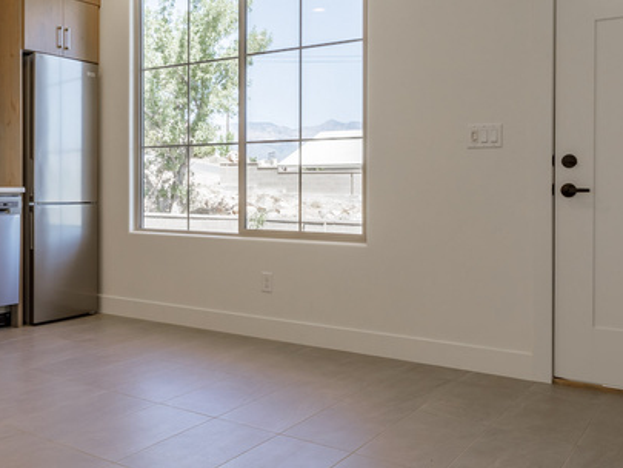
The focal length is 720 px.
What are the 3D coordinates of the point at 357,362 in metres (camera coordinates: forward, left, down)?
(3.99, -0.21, 0.67)

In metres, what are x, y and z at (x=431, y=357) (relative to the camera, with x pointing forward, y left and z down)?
(3.99, -0.58, 0.63)

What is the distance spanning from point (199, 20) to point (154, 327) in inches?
82.1

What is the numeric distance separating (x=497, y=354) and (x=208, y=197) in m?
2.01

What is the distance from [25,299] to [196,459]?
2.60 m

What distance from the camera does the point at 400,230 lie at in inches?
159

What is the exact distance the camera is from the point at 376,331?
13.6ft

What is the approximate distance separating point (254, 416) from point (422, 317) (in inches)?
53.2

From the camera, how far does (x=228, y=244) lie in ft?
15.1

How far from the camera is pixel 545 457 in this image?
2.72 meters

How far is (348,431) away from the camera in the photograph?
2.85 m

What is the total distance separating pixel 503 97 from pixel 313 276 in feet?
4.65

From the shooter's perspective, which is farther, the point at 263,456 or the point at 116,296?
the point at 116,296

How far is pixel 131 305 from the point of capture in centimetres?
500

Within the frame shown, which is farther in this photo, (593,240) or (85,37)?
(85,37)

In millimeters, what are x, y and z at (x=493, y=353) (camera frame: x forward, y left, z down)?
(3848, -848, 571)

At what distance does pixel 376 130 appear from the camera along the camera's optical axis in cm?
408

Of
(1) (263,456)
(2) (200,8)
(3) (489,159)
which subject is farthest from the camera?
(2) (200,8)

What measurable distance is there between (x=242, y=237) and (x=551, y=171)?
5.97 feet

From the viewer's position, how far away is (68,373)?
346 cm

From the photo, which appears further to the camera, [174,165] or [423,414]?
[174,165]

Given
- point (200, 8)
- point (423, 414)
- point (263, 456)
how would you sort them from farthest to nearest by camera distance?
point (200, 8) > point (423, 414) > point (263, 456)

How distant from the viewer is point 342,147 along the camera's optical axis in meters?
4.26
